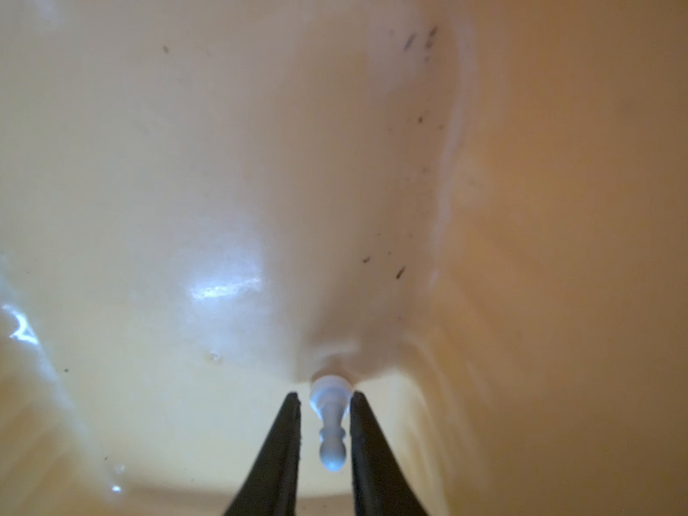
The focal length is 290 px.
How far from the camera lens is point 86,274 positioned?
85 mm

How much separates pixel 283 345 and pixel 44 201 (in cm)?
8.0

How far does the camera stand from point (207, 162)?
7.0 centimetres

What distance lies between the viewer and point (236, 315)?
0.093 meters

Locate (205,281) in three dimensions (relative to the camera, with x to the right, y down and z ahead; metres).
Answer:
(-0.043, 0.007, 0.087)

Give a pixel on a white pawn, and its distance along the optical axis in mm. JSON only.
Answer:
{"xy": [329, 419], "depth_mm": 94}

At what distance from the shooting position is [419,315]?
0.309 feet

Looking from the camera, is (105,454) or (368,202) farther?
(105,454)

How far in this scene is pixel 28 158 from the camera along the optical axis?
0.068 meters

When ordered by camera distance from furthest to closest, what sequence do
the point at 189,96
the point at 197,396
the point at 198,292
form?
the point at 197,396, the point at 198,292, the point at 189,96

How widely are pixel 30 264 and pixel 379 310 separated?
0.110m

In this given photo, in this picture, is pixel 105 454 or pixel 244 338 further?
pixel 105 454

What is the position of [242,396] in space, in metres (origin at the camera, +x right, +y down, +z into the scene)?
(-0.040, 0.050, 0.112)

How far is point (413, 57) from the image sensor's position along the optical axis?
0.062 metres

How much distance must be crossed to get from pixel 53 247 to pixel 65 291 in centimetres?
1.6

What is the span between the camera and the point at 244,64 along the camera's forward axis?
6.1cm

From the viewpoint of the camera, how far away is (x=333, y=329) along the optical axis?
0.318 ft
